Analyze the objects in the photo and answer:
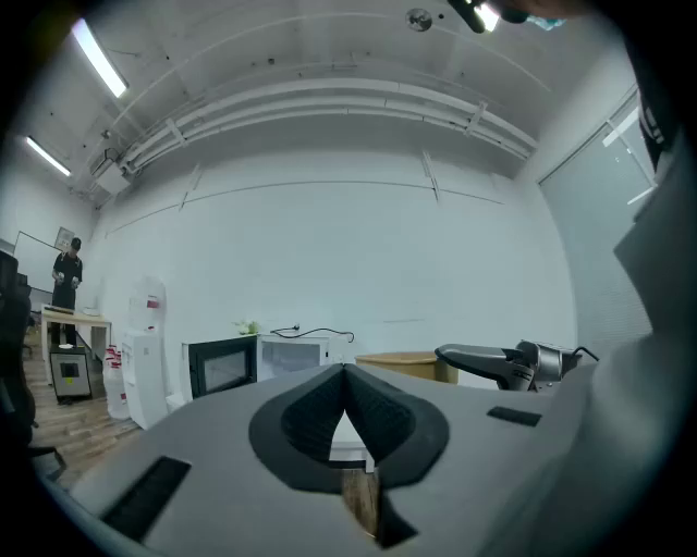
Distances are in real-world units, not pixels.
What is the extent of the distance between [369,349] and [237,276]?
1131 mm

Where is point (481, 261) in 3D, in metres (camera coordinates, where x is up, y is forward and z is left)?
(0.156, 1.263, -1.209)

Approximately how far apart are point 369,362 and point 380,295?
974 millimetres

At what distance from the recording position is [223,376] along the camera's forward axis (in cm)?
48.3

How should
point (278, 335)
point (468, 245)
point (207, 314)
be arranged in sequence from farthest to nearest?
point (468, 245), point (207, 314), point (278, 335)

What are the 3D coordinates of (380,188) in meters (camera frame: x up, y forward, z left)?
(0.833, 1.395, -0.288)

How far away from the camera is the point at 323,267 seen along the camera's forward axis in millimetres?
1190

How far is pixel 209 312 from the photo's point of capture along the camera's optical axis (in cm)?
106.7

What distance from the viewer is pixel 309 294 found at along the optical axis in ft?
3.73

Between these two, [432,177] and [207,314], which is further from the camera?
[432,177]

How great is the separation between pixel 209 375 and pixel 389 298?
3.540ft

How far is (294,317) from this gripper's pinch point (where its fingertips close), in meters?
1.08

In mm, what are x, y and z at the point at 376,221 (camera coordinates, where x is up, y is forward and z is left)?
(473, 1302, -221)

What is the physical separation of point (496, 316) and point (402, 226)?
115.5 cm

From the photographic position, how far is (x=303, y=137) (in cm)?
156.7

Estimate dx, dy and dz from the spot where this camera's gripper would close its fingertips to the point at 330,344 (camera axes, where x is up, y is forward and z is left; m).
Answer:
(-0.255, 0.625, 0.096)

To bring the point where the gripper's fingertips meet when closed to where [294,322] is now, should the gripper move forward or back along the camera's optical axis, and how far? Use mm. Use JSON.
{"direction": "forward", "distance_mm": 972}

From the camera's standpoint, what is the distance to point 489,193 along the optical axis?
58.88 inches

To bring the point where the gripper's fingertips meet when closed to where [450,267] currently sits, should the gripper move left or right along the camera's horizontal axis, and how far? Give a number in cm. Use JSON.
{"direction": "right", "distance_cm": 82.4}

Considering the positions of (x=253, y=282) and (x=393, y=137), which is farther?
(x=393, y=137)

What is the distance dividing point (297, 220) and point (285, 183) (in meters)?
0.47

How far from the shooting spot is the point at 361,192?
1375 mm

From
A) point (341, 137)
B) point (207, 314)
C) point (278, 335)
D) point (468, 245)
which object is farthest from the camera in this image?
point (341, 137)

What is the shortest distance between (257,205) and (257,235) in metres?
0.33

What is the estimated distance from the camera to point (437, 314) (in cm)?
113.4

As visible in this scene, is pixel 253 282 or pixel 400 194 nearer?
pixel 253 282

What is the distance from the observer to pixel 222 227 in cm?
125.2
